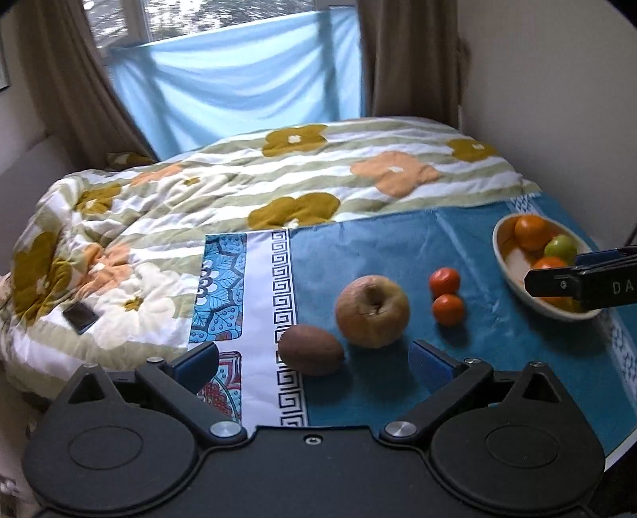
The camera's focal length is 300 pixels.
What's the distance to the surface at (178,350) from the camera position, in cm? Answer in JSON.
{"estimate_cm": 53.6}
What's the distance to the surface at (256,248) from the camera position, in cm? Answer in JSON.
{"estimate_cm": 42.6}
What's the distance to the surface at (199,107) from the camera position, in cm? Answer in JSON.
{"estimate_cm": 132.0}
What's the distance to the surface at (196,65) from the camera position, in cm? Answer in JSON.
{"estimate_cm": 115.1}
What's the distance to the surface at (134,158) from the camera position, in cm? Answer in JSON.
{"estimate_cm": 132.3}
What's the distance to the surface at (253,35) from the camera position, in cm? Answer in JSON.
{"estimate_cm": 110.1}
